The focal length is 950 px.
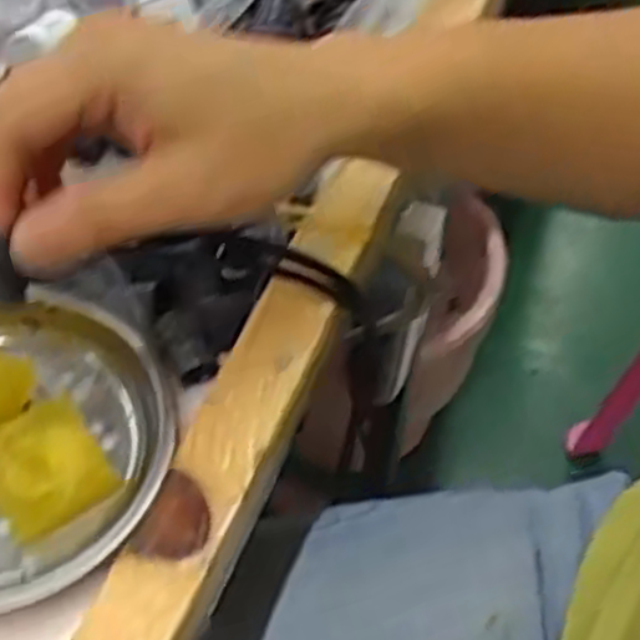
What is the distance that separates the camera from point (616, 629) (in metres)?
0.37

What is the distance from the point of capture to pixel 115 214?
0.946 feet

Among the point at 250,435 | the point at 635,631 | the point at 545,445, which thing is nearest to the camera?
the point at 250,435

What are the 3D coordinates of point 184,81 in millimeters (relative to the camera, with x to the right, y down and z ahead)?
(-40, -71, 287)

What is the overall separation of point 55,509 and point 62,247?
9.2cm

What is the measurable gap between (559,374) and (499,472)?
0.447 ft

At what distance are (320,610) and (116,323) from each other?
0.526ft

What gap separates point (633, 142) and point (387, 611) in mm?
216

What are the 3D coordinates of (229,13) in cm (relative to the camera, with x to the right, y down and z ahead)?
(-4.2, -13.9, 44.4)

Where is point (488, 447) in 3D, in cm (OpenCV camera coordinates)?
(19.9, 15.2, 113.5)

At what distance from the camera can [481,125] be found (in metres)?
0.35

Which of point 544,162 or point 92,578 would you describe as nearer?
point 92,578

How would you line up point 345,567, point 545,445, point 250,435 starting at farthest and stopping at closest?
point 545,445, point 345,567, point 250,435

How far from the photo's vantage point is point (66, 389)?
36.3 cm

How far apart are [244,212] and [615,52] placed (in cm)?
16.3

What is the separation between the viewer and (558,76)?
35.9 cm

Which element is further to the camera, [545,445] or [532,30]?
[545,445]

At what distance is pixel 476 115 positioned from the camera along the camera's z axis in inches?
13.64

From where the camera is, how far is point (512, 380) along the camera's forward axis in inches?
43.97

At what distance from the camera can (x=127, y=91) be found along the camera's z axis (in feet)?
0.93

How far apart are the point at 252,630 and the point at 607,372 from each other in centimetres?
75.5

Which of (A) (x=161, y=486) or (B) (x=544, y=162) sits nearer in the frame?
(A) (x=161, y=486)

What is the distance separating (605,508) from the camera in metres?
0.45
